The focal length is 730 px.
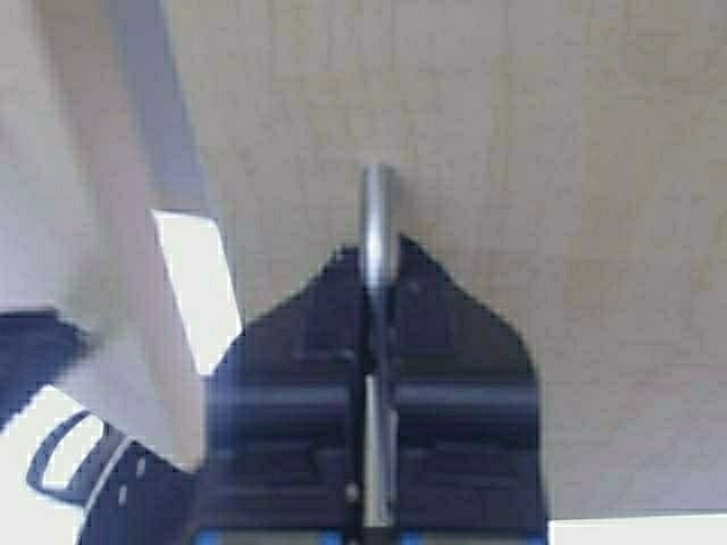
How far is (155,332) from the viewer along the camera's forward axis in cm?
24.7

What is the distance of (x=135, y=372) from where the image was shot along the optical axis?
0.262 m
